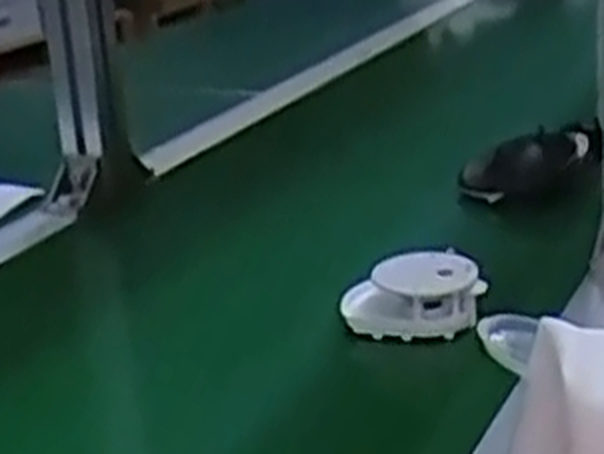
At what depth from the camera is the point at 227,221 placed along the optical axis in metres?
0.948

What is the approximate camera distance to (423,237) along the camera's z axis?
934 mm

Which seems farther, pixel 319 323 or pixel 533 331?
pixel 319 323

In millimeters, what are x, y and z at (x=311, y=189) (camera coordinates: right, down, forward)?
(7, -28, 909)

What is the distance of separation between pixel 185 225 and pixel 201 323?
9.6 cm

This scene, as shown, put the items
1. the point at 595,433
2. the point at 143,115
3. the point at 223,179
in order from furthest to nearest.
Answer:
the point at 143,115 → the point at 223,179 → the point at 595,433

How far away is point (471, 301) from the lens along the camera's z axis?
0.713 meters

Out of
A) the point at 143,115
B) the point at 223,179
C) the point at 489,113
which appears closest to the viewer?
the point at 223,179

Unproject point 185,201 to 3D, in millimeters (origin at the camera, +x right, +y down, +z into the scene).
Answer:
(-89, -20, 945)

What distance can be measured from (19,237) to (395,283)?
1.145 ft

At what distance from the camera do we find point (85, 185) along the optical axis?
97.0 cm

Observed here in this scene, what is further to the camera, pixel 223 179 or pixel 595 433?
pixel 223 179

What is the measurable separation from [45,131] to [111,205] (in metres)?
0.081

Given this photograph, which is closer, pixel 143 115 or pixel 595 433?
pixel 595 433

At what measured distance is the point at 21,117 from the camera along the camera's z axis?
0.993 m

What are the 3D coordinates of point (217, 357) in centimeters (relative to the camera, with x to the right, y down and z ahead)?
(-7.0, 10.7, 102.3)

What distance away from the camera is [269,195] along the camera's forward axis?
0.921 metres

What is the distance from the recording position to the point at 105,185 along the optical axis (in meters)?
0.969

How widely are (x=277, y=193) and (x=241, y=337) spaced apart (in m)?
0.151

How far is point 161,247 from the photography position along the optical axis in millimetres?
972

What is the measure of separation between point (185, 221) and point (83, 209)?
0.265 ft

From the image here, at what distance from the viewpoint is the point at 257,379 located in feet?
3.371

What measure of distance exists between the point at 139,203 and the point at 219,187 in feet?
0.226
